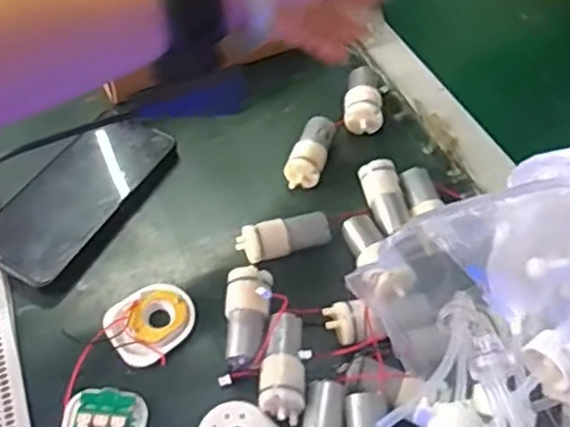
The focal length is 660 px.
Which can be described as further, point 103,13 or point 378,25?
point 378,25

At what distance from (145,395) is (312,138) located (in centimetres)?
23.0

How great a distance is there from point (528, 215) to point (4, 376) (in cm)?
34.8

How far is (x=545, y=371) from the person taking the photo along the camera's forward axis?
371 mm

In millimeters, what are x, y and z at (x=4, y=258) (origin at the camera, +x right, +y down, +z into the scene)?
(-198, 32, 452)

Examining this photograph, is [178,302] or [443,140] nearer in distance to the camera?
[178,302]

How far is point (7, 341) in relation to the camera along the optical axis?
43.5 cm

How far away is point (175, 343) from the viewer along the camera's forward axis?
0.437 metres

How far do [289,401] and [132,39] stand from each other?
22.8cm

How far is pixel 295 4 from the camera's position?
1.305 feet

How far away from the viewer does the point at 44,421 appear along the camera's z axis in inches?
15.75

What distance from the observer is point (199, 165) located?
541 mm

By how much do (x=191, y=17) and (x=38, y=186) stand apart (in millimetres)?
214

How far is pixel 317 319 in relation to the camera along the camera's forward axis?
1.503 feet

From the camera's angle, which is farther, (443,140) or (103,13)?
(443,140)

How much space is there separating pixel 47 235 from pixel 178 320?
11.6 centimetres

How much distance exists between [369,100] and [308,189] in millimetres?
93

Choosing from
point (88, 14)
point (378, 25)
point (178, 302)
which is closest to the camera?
point (88, 14)

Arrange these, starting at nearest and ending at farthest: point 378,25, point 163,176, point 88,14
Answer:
point 88,14, point 163,176, point 378,25

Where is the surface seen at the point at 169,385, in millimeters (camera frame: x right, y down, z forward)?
(-74, 109, 423)

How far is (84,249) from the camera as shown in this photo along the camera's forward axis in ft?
1.530

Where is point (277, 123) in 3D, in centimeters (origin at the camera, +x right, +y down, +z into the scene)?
(-0.7, -7.8, 56.3)

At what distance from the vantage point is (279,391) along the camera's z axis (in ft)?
1.303
